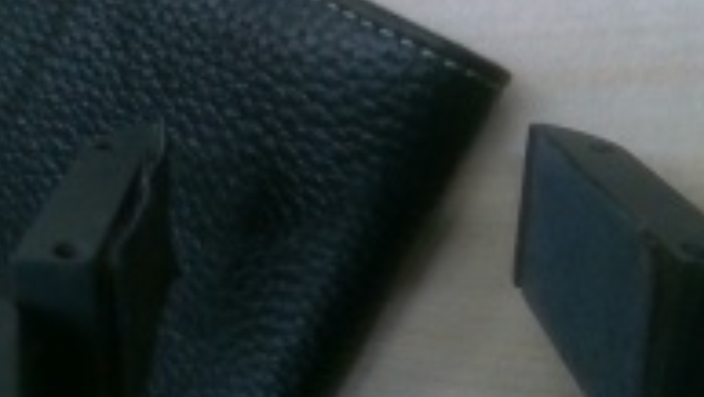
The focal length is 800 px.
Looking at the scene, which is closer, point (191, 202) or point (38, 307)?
point (38, 307)

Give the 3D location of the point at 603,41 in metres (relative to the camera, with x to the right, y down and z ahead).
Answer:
(0.037, -0.024, 0.121)

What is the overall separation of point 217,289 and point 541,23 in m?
0.065

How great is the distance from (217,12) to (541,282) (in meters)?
0.066

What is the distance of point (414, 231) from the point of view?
124 millimetres

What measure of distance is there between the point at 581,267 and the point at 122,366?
0.153 feet

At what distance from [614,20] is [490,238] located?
0.038 meters

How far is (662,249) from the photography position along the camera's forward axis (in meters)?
0.071

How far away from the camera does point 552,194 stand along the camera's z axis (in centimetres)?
9.1

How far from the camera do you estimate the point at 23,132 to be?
13.4cm

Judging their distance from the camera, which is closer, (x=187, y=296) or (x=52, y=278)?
(x=52, y=278)

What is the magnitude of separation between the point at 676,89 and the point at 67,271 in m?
0.091

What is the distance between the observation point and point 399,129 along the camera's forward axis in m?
0.119

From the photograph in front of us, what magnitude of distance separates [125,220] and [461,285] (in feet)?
0.227

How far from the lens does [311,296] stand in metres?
0.126

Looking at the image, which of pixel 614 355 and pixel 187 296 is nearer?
pixel 614 355

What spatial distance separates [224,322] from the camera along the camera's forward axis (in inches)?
5.06

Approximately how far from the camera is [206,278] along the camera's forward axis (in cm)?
12.3

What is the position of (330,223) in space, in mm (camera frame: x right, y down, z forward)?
(-4, 4, 124)

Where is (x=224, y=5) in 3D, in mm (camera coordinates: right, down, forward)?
(-21, -31, 125)

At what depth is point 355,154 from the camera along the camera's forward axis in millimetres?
121
